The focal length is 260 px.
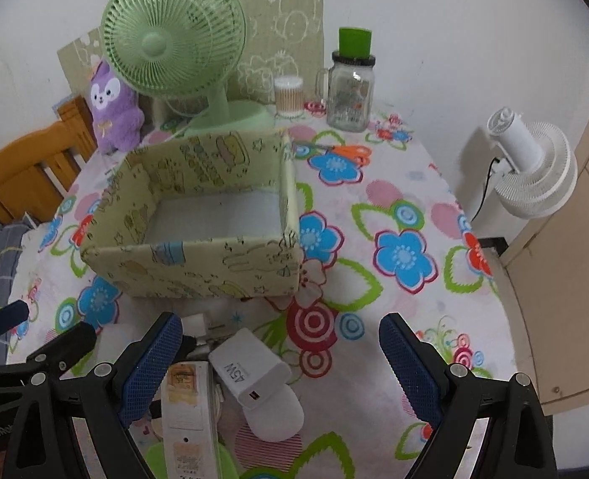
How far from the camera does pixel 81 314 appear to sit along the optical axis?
0.773ft

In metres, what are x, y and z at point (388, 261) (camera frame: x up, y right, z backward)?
(-0.024, 0.105, -0.275)

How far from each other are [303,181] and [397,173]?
0.144 metres

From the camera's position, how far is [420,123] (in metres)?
0.566

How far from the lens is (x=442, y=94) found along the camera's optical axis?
1.613ft

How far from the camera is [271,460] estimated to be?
0.529 feet

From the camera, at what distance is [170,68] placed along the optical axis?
0.248 metres

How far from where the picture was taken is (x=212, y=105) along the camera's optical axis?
0.394 m

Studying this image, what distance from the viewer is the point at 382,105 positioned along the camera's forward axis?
0.506 meters

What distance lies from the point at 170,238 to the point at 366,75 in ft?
1.234

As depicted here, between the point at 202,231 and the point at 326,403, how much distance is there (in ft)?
0.753

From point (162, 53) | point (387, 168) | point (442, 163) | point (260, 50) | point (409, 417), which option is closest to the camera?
point (409, 417)

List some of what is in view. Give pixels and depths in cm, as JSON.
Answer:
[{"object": "open yellow-green box", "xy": [194, 225], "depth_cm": 29.9}, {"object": "flowered tablecloth", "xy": [399, 225], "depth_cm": 30.4}, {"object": "long white remote", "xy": [188, 422], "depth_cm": 15.6}, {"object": "green fan", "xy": [175, 46], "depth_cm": 22.0}]

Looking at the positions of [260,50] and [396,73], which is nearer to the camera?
[260,50]

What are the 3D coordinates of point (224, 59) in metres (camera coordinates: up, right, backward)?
(0.228, -0.085, -0.261)

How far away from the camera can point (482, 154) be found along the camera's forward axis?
634 millimetres

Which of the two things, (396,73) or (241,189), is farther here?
(396,73)

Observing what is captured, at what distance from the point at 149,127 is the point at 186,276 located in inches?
18.73
